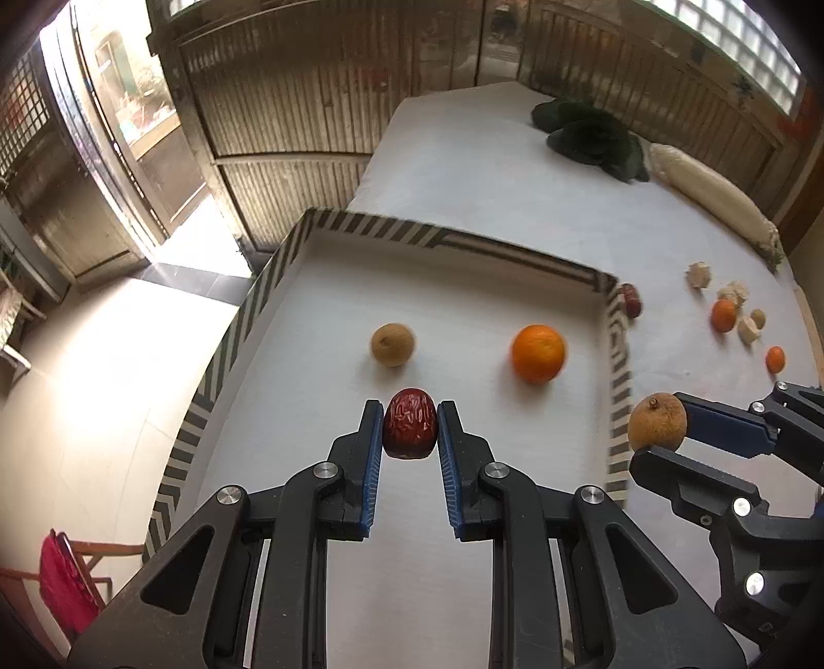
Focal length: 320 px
- Give me the signed offset of the red date from the camera along each of the axes x right, y down, z forward, in centimetres.
= (0.1, 3.1, 10.9)
- What are the coordinates, in centimetres, of the brown longan in a camera-centered frame with axes x right, y down, z forward?
= (-0.8, 0.4, 17.1)
